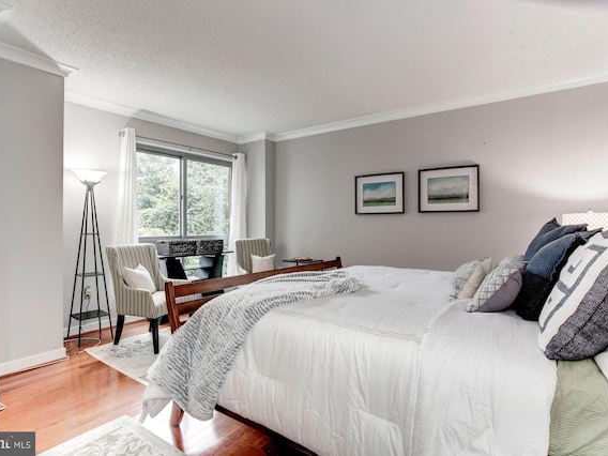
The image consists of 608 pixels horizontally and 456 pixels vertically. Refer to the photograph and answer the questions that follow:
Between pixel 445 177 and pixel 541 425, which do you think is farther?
pixel 445 177

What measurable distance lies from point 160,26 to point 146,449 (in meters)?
2.63

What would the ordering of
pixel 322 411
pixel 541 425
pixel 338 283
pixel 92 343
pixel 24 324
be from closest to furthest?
pixel 541 425
pixel 322 411
pixel 338 283
pixel 24 324
pixel 92 343

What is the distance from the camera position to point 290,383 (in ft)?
4.97

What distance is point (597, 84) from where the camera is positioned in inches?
124

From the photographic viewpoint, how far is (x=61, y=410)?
85.9 inches

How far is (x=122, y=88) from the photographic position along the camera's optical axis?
3461 mm

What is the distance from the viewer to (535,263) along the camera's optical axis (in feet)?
5.32

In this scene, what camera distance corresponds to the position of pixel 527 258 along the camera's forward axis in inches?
84.3

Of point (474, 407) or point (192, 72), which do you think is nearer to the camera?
point (474, 407)

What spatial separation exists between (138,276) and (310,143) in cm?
295

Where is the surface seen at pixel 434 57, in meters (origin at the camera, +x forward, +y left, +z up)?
(2.80, -1.06, 1.39)

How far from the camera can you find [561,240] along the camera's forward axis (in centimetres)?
160

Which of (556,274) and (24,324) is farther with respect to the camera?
(24,324)

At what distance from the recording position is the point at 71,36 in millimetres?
2525

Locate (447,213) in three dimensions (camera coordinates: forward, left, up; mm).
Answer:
(3916, -1641, 164)

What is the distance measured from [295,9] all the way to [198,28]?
0.72 m

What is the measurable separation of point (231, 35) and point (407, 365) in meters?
2.44

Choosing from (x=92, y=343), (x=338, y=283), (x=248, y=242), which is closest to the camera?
(x=338, y=283)

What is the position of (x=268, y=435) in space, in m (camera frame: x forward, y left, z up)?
(1.60, 0.17, -0.97)

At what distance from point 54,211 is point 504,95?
14.7 feet

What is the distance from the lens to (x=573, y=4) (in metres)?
2.12

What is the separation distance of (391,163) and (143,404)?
3602 millimetres
